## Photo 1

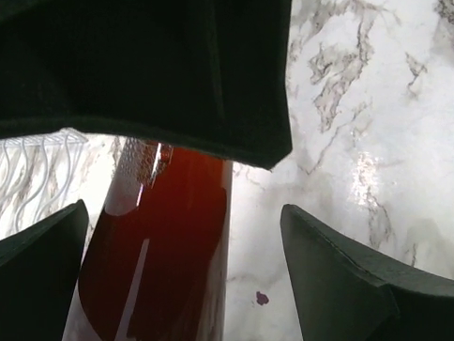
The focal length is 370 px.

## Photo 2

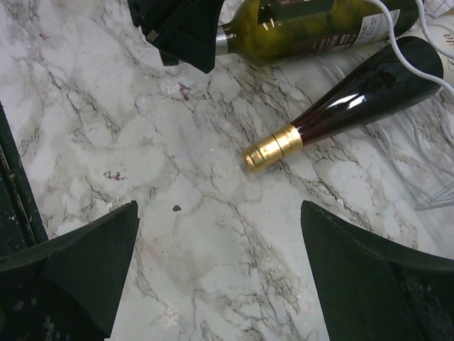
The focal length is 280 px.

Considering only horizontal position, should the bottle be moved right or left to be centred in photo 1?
Right.

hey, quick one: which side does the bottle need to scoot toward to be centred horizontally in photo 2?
Left.

